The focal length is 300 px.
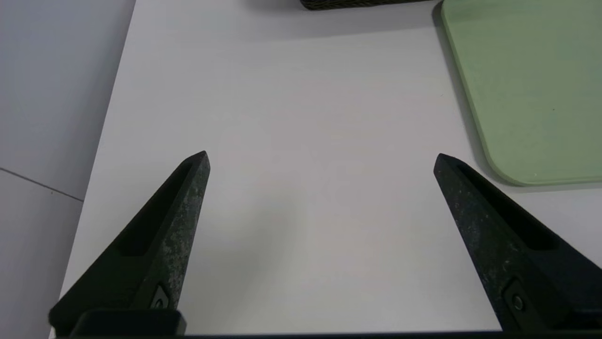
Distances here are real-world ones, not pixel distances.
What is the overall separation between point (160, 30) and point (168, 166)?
0.726 feet

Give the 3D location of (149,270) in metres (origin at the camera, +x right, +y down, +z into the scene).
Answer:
(-0.035, 0.023, 0.070)

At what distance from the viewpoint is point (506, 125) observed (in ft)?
1.026

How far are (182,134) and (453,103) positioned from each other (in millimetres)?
307

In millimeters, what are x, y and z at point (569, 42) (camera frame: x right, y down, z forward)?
(310, -149, 346)

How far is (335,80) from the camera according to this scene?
36.0 centimetres

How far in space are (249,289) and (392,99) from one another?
0.250 metres

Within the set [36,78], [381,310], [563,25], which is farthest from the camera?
[563,25]

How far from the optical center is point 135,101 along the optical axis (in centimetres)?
37.8

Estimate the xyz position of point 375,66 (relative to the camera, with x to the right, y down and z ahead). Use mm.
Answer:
(90, -126, 363)

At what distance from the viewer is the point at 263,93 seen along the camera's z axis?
0.362m

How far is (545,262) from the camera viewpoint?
7.1 cm

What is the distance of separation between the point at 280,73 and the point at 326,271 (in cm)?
23.7

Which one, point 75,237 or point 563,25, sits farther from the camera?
point 563,25

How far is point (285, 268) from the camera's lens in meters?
0.279

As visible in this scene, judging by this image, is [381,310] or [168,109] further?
[168,109]

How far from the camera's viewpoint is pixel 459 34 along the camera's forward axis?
365 mm

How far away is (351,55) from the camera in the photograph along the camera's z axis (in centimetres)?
37.3

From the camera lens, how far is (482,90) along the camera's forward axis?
0.332m

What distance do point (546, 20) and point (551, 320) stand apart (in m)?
0.439

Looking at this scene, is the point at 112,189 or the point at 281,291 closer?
the point at 281,291

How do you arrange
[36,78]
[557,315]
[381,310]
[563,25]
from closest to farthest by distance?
[557,315], [381,310], [36,78], [563,25]

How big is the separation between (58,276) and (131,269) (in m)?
0.351
